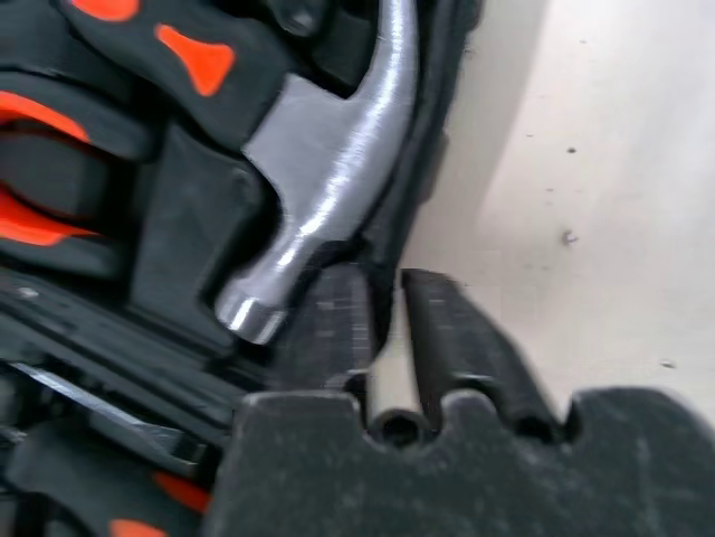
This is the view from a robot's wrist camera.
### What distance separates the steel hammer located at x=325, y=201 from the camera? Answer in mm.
97 millimeters

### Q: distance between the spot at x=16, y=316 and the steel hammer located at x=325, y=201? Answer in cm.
10.1 centimeters

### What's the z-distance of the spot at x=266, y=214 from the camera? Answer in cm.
10.7 centimeters

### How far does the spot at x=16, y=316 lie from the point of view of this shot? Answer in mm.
127 millimeters

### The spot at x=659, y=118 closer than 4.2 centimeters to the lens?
no

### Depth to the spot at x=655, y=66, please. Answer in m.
0.104 meters

